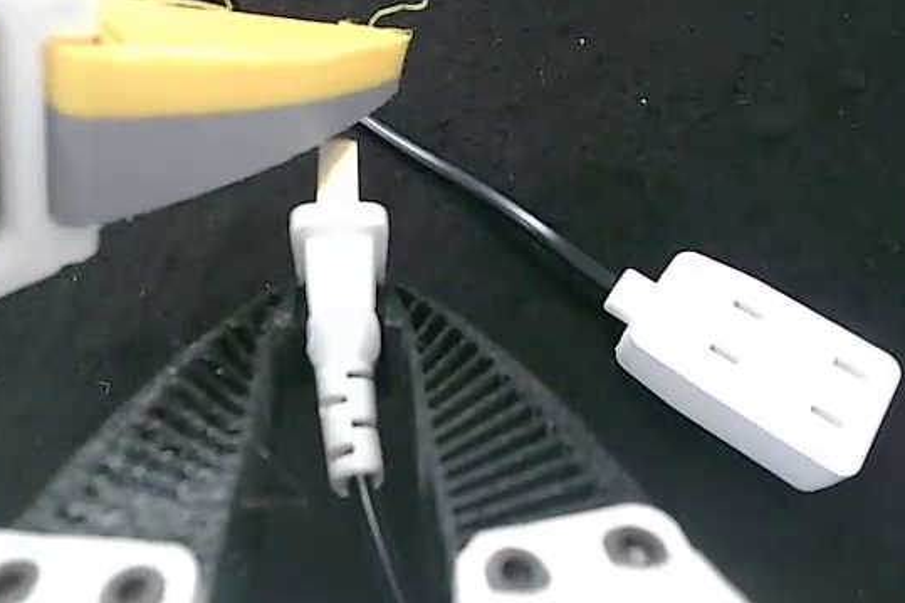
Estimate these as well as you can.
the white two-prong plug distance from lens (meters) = 0.116
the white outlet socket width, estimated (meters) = 0.033
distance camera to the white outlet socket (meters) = 0.152
